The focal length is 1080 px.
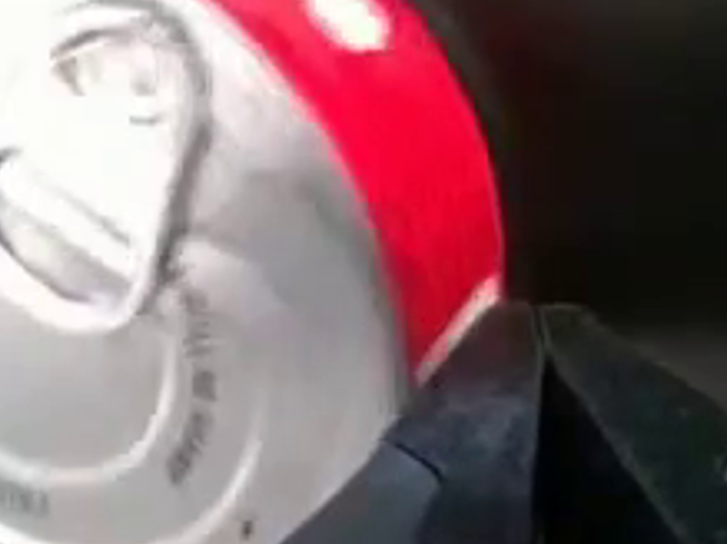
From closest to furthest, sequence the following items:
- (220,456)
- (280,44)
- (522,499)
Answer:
(522,499), (280,44), (220,456)

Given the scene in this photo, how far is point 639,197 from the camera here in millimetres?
114

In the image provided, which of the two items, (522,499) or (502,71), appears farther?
(502,71)

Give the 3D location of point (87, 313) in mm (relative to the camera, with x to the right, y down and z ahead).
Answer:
(-30, 4, 123)

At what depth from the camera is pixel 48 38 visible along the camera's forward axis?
11.5 cm

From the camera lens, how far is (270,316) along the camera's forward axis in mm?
114

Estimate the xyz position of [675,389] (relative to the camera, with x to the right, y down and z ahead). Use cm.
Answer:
(2.4, 0.9, 8.2)

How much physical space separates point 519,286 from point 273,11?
0.142 ft

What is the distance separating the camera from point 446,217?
11.2cm

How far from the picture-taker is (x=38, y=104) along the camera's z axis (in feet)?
0.39

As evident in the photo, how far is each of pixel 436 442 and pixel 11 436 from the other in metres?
0.08

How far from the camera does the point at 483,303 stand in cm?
11.6

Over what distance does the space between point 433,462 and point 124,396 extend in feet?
0.20

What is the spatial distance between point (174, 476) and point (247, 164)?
3.8 cm

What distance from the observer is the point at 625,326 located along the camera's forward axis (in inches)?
4.75

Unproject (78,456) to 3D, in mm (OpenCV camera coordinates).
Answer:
(-33, 21, 130)

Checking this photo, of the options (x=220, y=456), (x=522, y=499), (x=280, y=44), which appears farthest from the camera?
(x=220, y=456)

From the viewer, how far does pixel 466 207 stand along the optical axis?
0.378 ft

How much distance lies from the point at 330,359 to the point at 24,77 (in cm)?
4.5

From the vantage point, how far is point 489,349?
0.301ft
